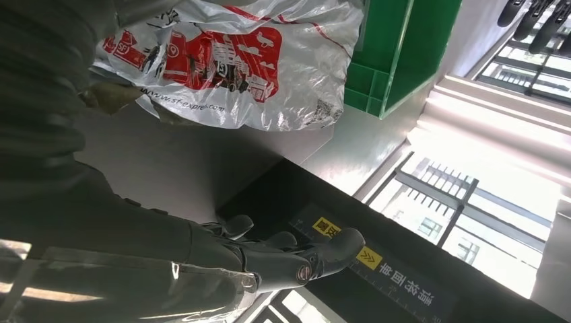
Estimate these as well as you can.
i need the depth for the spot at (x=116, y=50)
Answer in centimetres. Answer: Along the camera's viewing axis, the spot at (x=116, y=50) is 17.5 centimetres out.
